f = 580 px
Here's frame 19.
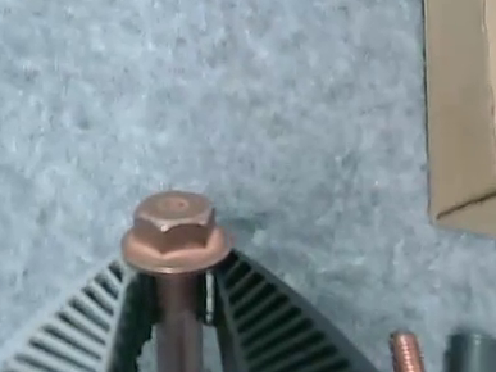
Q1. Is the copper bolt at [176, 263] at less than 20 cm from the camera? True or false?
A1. true

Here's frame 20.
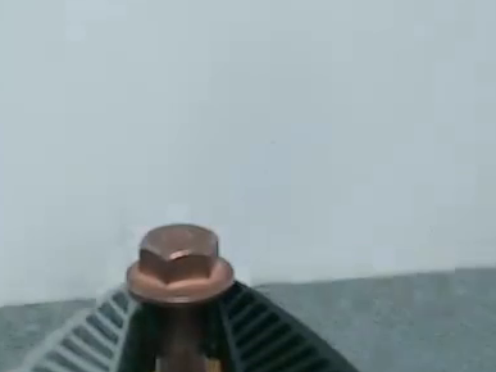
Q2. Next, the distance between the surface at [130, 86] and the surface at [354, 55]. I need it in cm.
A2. About 19.7 cm, straight-line.

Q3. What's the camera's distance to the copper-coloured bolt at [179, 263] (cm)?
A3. Around 10.9 cm.

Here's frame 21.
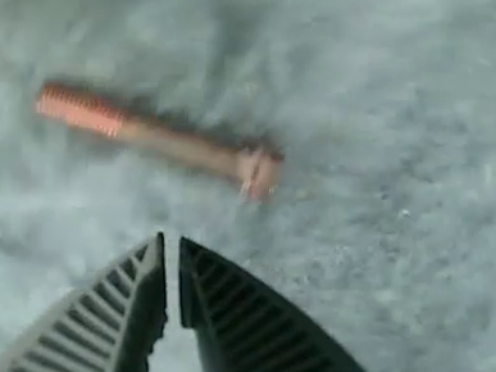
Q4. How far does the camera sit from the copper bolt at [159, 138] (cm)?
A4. It's about 16.7 cm away.

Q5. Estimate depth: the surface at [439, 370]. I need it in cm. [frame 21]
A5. It's about 18.5 cm away.

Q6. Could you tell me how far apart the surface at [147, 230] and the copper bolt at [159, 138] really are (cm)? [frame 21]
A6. Roughly 3.0 cm.

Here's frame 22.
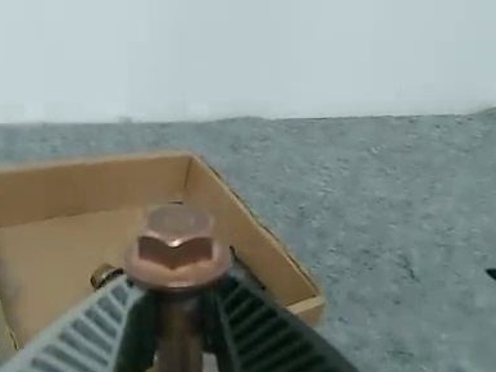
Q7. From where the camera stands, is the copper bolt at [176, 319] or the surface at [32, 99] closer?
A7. The nearer one is the copper bolt at [176, 319].

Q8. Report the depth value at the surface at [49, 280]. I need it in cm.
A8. Roughly 33.6 cm from the viewpoint.

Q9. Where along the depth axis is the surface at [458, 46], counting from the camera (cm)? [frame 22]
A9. I'd say 65.9 cm.

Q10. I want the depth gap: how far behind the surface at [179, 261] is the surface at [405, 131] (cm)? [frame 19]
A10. The surface at [405, 131] is farther by 9.4 cm.

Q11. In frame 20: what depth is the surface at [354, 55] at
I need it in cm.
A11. Looks like 50.4 cm.

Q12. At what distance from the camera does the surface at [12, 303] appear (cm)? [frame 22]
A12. Somewhere near 31.7 cm.

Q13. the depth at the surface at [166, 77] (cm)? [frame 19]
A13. Approximately 18.5 cm.

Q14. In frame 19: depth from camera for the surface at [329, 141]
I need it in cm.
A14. 19.5 cm from the camera.

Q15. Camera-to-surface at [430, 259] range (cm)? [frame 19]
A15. Maybe 18.4 cm.

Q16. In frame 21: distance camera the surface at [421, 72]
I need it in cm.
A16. Roughly 15.7 cm.

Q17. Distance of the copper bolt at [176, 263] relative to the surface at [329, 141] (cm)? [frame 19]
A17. Somewhere around 9.7 cm.

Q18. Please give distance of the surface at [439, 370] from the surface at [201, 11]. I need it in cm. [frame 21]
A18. Best guess: 13.1 cm.

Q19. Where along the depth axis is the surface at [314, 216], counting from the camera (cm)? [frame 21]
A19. Roughly 17.2 cm.

